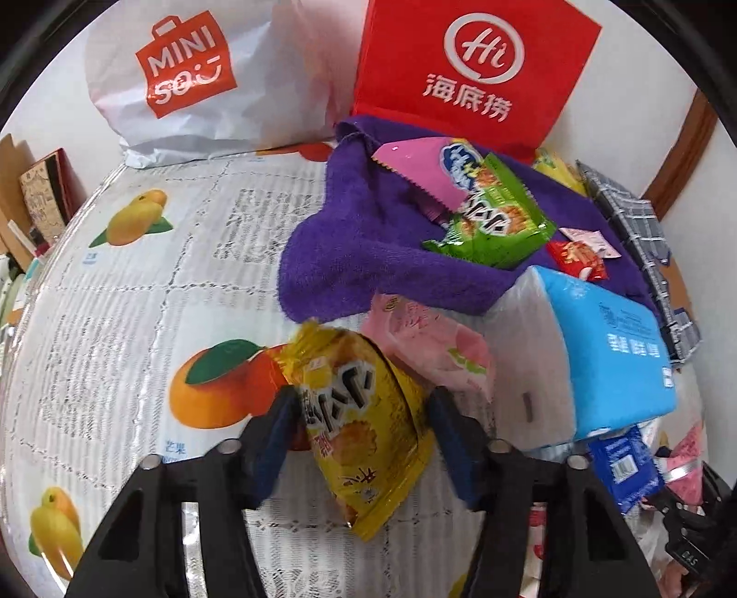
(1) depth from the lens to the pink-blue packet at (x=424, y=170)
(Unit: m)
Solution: Around 0.157 m.
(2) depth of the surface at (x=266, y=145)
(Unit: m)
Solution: Around 0.229 m.
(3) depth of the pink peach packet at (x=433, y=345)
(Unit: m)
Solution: Around 0.125 m.
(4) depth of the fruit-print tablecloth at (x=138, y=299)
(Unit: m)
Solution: Around 0.132 m.
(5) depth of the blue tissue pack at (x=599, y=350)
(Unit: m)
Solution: Around 0.096 m.
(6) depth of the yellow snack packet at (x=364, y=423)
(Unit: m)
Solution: Around 0.094 m.
